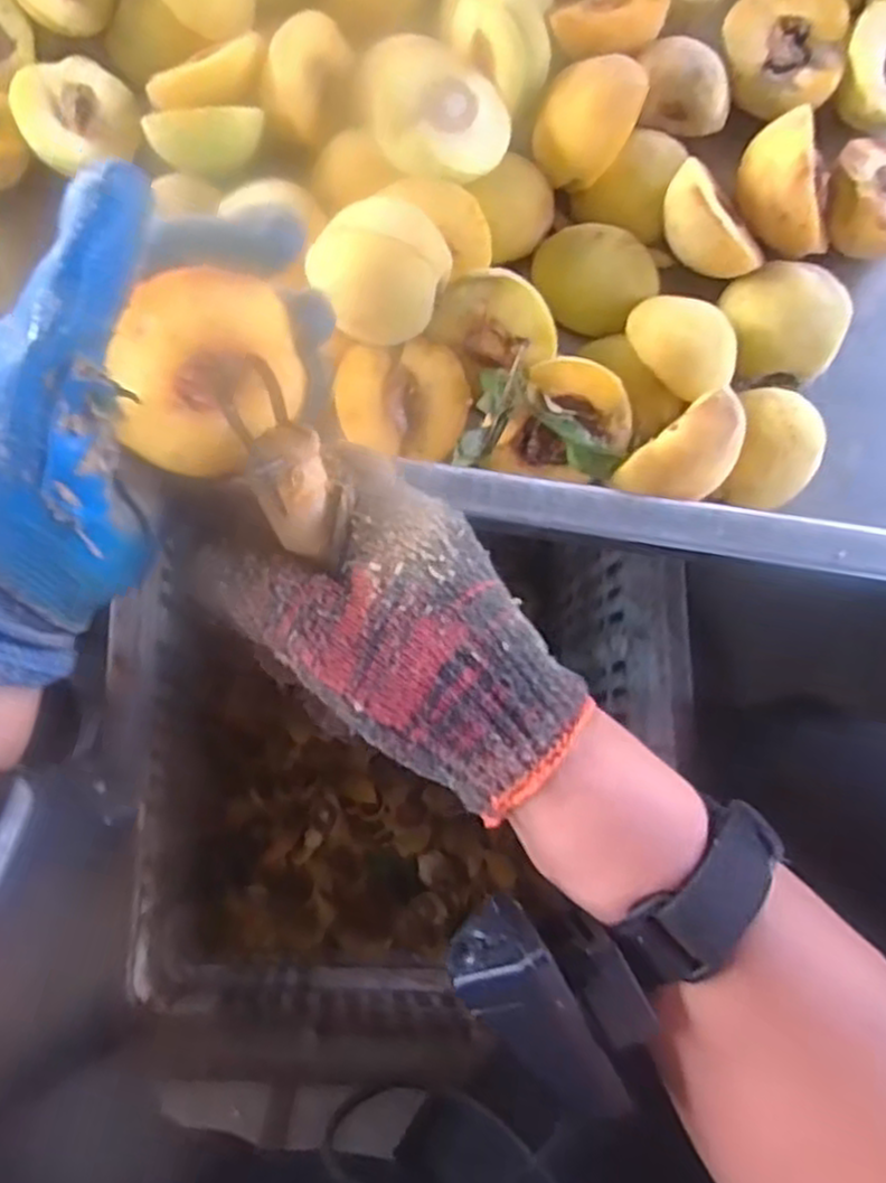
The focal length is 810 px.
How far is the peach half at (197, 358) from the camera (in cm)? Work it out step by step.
Opposite edges: (206, 265), (206, 479)
True size ≈ 7.0 cm
Size in the image = 479 - 265 = 214 px
Distance = focal length * true size / size in the image = 810 * 7.0 / 214 = 26.5 cm
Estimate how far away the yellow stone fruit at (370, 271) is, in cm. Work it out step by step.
Opposite edges: (341, 209), (420, 334)
True size ≈ 6.5 cm
Size in the image = sqrt((420 - 341)^2 + (334 - 209)^2) = 148 px
Distance = focal length * true size / size in the image = 810 * 6.5 / 148 = 35.6 cm
